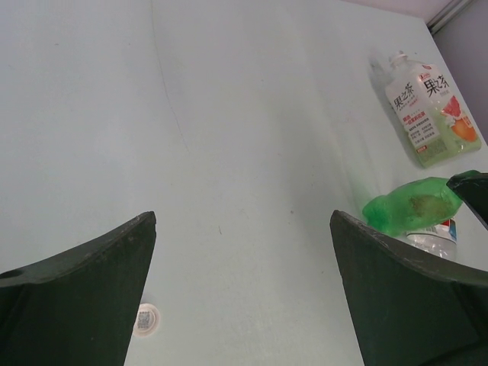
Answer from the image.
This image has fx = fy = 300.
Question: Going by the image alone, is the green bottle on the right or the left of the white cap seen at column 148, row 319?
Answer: Right

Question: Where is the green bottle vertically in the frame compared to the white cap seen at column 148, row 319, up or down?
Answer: Up

